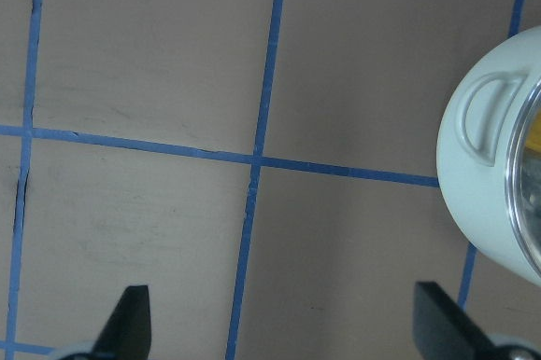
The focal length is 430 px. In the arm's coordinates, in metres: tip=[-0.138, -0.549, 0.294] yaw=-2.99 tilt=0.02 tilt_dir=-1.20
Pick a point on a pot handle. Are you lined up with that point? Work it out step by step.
Pot handle: at (510, 80)
Where the gripper would land: (258, 170)
Error right in the picture ~ 0.197 m
Error up in the picture ~ 0.085 m
Picture right, in the arm's axes = (cos(yaw), sin(yaw)) = (cos(-2.99), sin(-2.99)) = (-0.989, -0.151)
Picture up, in the arm's axes = (-sin(yaw), cos(yaw)) = (0.151, -0.989)
Move = error right * picture right + error up * picture up = 0.197 * (-0.989, -0.151) + 0.085 * (0.151, -0.989) = (-0.182, -0.114) m
New position = tip + move = (-0.138, -0.549) + (-0.182, -0.114) = (-0.320, -0.663) m
Distance to move = sqrt((-0.182)**2 + (-0.114)**2) = 0.215 m
Lined up (within 0.02 m)? 0.215 >= 0.02, so no
